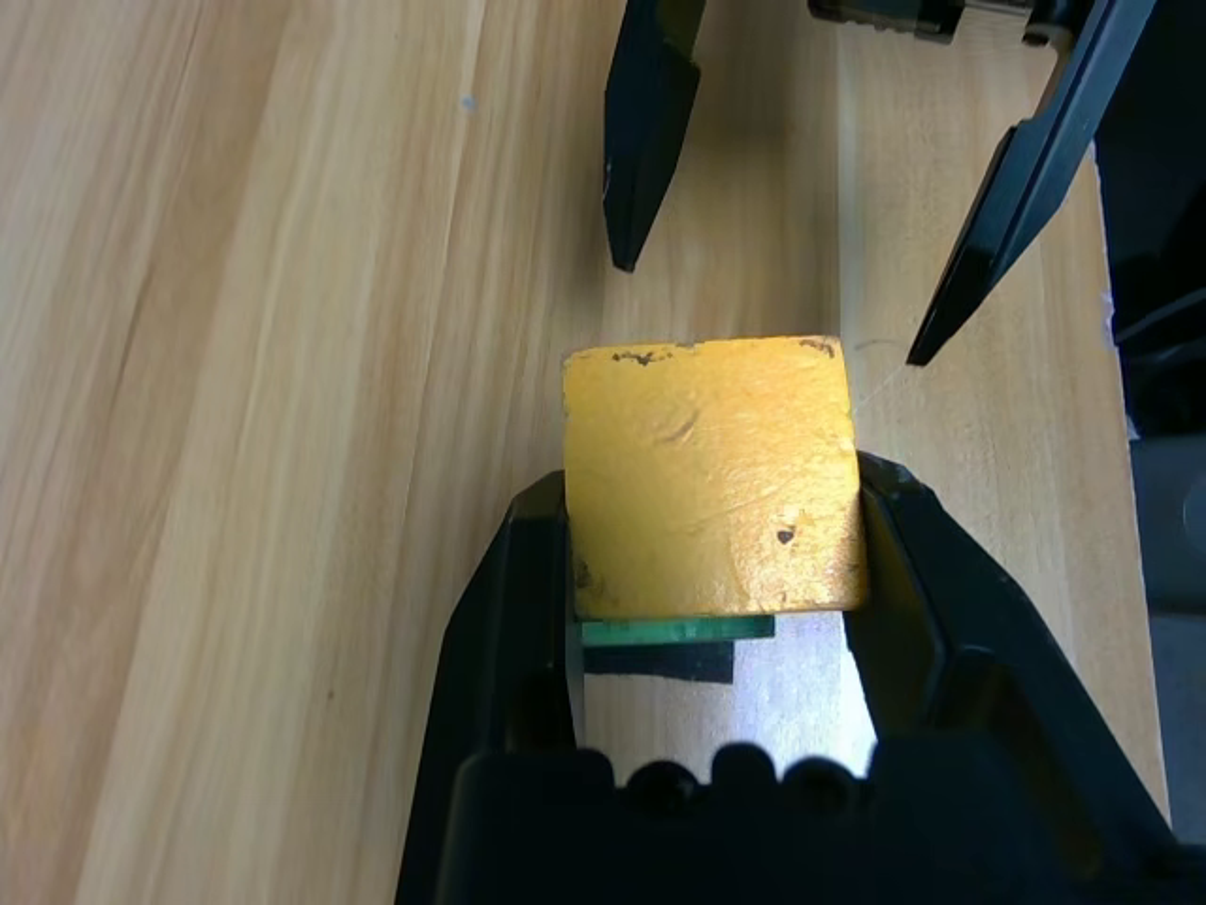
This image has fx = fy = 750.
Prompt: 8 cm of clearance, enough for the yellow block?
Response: Yes.

